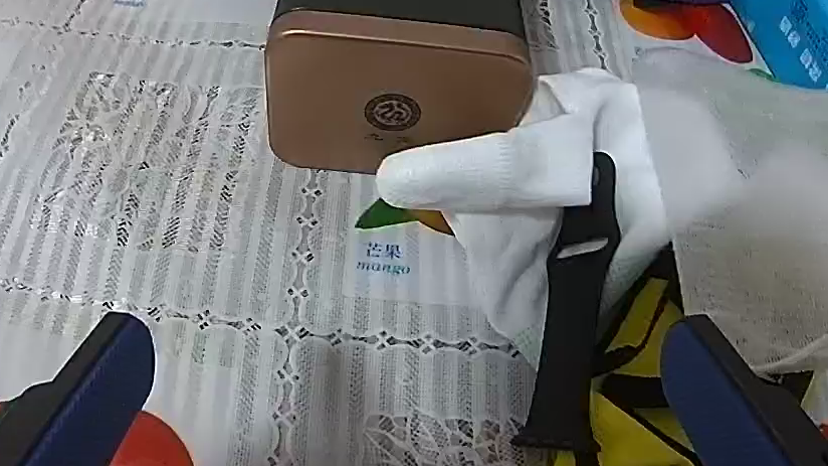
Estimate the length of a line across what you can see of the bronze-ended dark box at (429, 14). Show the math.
Physical span ≈ 7.6 cm
Edge pixels: (274, 14), (521, 14)
Span in pixels = 521 - 274 = 247 px
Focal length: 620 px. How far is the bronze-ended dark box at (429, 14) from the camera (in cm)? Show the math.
Distance from the camera = focal length · physical span / span in pixels = 620 · 7.6 / 247 = 19.1 cm
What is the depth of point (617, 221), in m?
0.17
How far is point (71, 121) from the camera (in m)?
0.21
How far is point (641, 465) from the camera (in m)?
0.14
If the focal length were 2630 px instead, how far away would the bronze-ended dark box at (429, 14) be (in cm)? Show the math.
Distance from the camera = focal length · physical span / span in pixels = 2630 · 7.6 / 247 = 80.9 cm
